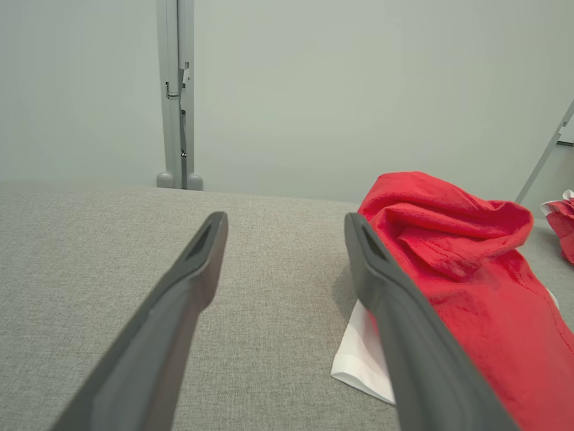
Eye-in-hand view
the spot at 457,196 depth (from camera):
0.21 m
the spot at 537,18 depth (from camera):
0.59 m
the spot at 344,29 depth (from camera):
0.57 m
the spot at 104,271 depth (from camera):
0.25 m
the spot at 250,170 depth (from camera):
0.72 m
the spot at 453,120 depth (from camera):
0.70 m
the spot at 556,175 range from camera:
1.99 m
